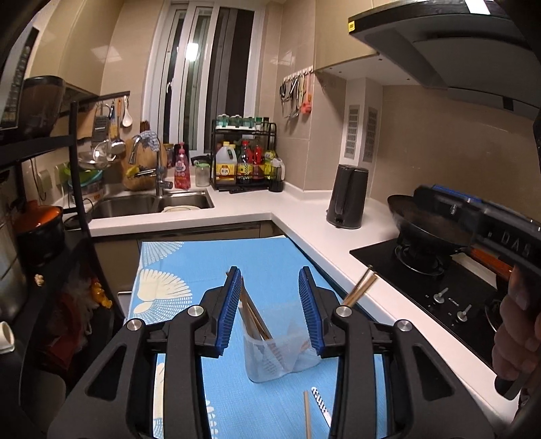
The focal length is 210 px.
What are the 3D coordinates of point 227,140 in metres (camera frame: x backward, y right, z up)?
(-1.190, -0.267, 0.484)

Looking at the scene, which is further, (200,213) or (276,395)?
(200,213)

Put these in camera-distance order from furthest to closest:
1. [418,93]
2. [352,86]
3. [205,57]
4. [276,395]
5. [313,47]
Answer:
[205,57]
[352,86]
[313,47]
[418,93]
[276,395]

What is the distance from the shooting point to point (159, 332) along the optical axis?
0.066 metres

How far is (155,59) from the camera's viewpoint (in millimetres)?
900

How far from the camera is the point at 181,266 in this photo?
1.806ft

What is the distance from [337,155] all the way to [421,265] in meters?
0.740

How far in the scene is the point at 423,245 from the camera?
1.536ft

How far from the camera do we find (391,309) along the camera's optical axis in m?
0.385

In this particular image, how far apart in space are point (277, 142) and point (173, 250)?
952mm

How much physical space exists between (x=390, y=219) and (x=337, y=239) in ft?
1.471

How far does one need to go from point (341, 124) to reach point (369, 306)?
931 millimetres

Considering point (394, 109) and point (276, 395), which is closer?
point (276, 395)

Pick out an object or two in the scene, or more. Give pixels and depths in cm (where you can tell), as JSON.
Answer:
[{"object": "blue cloth", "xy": [189, 257], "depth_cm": 59.0}, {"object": "hob", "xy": [439, 290]}, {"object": "white counter", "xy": [304, 220], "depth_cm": 84.7}, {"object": "loose chopstick", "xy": [306, 419]}, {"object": "clear plastic holder", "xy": [280, 355]}, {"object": "black kettle", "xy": [348, 196], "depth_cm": 74.5}]

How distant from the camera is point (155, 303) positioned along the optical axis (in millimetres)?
412

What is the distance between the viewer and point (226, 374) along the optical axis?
11.32 inches

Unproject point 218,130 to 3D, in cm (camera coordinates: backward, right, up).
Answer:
(-109.2, -30.1, 51.3)

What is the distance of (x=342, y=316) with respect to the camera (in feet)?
0.242
